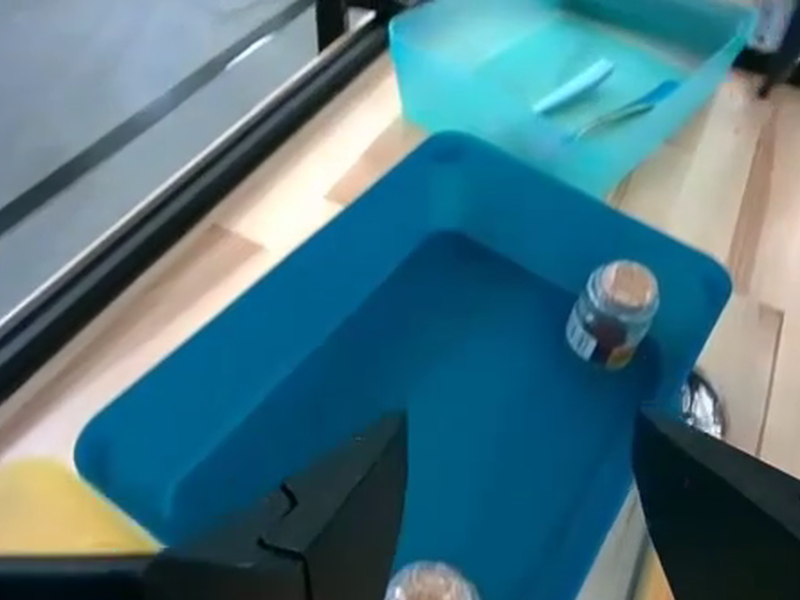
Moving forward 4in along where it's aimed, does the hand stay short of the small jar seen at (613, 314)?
Yes
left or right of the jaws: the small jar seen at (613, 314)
Right
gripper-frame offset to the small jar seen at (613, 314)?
Right: 2.4in, then down: 1.5in, then forward: 7.2in
